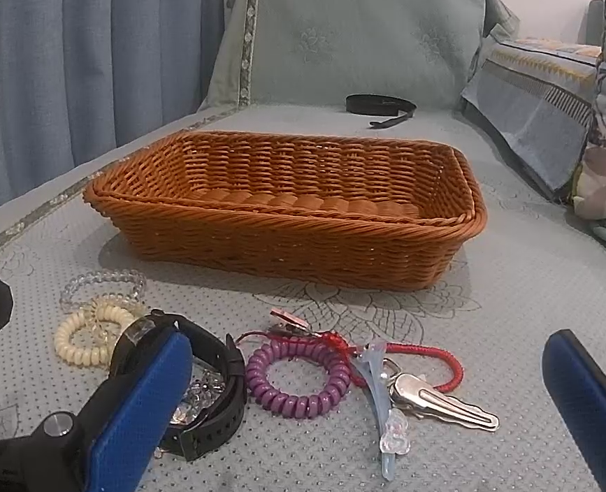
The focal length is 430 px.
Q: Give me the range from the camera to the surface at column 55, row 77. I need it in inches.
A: It's 25.5 inches away.
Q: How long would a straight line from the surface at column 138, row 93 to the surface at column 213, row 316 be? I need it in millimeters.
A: My estimate is 818 millimeters.
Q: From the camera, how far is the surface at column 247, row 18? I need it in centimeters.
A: 115.2 centimeters, roughly.
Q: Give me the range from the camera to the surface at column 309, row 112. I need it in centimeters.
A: Looks like 104.6 centimeters.
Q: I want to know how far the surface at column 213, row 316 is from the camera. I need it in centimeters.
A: The camera is 26.8 centimeters from the surface at column 213, row 316.
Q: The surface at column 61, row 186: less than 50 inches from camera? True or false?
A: True.
